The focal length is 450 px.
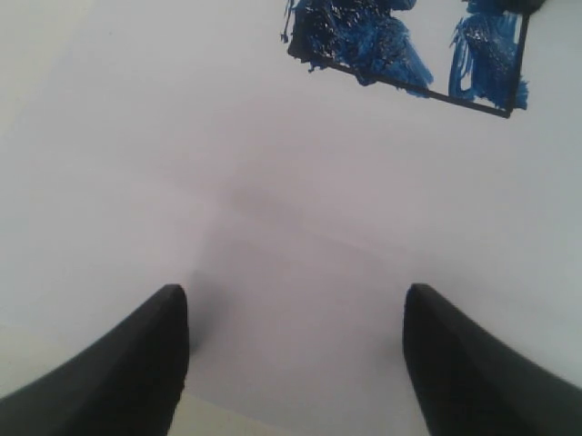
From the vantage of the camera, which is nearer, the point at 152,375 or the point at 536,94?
the point at 152,375

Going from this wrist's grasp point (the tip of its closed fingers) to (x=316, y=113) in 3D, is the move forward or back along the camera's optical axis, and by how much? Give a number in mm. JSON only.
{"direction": "forward", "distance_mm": 34}

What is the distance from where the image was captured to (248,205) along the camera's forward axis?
14.1cm

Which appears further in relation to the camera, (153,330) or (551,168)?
(551,168)

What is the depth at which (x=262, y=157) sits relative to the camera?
0.147m

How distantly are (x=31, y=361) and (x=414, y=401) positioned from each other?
4.11 inches

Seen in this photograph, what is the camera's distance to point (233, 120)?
15.2cm

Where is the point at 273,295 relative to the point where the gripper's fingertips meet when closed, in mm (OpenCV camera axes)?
(-6, -3, 11)

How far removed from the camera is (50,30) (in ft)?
0.549

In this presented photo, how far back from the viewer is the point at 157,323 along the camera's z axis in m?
0.096

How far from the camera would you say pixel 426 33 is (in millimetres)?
168

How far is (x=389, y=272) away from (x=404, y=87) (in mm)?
67

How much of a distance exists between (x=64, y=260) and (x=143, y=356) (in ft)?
0.199

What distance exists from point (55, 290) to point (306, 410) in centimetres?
7.8

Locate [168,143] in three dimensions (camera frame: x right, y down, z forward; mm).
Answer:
(-40, -18, 149)

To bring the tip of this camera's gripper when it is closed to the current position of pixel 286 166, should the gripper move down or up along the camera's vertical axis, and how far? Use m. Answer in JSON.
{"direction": "up", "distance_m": 0.042}

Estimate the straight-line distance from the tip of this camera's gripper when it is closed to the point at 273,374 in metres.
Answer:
0.017

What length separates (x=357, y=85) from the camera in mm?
159

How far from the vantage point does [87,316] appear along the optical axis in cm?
12.8

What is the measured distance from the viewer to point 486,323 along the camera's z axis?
12.8 cm

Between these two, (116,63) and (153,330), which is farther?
(116,63)

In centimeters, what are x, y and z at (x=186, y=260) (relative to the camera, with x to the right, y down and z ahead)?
(-3.1, 1.9, 13.4)

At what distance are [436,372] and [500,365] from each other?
21 mm

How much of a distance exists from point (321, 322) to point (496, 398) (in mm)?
62

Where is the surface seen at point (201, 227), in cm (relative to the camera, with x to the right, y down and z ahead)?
(-2.7, 0.9, 13.8)
